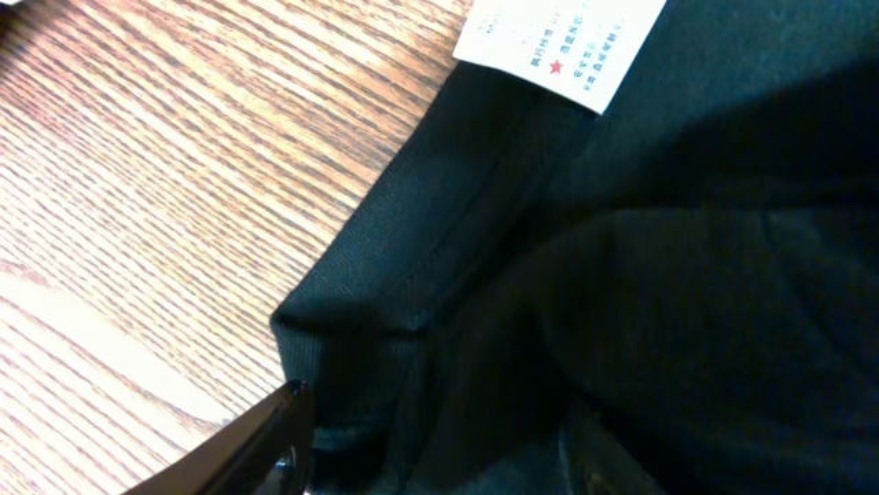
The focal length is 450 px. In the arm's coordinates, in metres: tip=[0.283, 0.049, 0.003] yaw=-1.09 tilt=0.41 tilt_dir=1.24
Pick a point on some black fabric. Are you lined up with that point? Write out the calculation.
Black fabric: pixel (574, 322)
Going straight down, the gripper lands at: (439, 402)
Gap right in the picture ≈ 0.027 m
Gap up in the picture ≈ 0.021 m
Picture right, in the arm's axes = (cos(yaw), sin(yaw)) = (cos(-1.09), sin(-1.09)) = (0.462, -0.887)
Picture up, in the arm's axes = (-sin(yaw), cos(yaw)) = (0.887, 0.462)
Move = gap right × picture right + gap up × picture up = 0.027 × (0.462, -0.887) + 0.021 × (0.887, 0.462) = (0.031, -0.014) m
Target = tip + move = (0.283, 0.049) + (0.031, -0.014) = (0.314, 0.035) m
Distance to move = √(0.031² + (-0.014)²) = 0.034 m
Lined up (within 0.02 m)? 0.034 ≥ 0.02, so no
